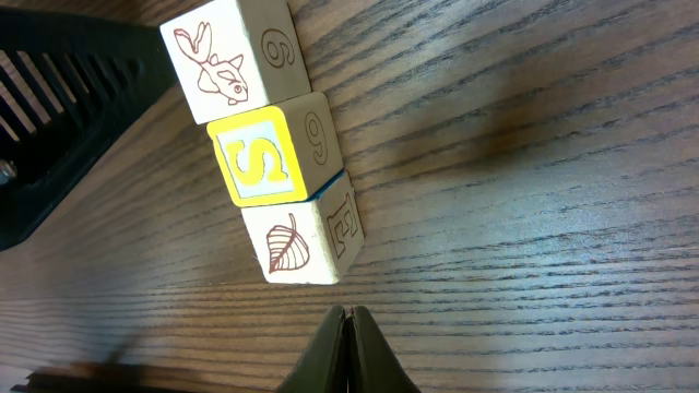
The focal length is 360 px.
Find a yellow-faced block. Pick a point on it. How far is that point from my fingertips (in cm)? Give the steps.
Where the fingertips would meet: pixel (345, 324), depth ≈ 9.5 cm
Yellow-faced block: pixel (275, 141), depth ≈ 10.6 cm
Forward = object depth - fingertip depth = 10.6 - 9.5 = 1.1 cm
Right of the fingertips ≈ -2.1 cm
Down from the fingertips ≈ -5.1 cm
Total distance = √(forward² + right² + down²) = √(1.1² + (-2.1)² + (-5.1)²) = 5.6 cm
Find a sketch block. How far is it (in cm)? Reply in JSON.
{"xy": [232, 43], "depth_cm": 10.0}
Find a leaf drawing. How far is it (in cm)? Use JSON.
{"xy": [289, 257], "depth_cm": 12.1}
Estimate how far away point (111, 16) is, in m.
0.149
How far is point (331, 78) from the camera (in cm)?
12.5
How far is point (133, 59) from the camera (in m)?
0.118
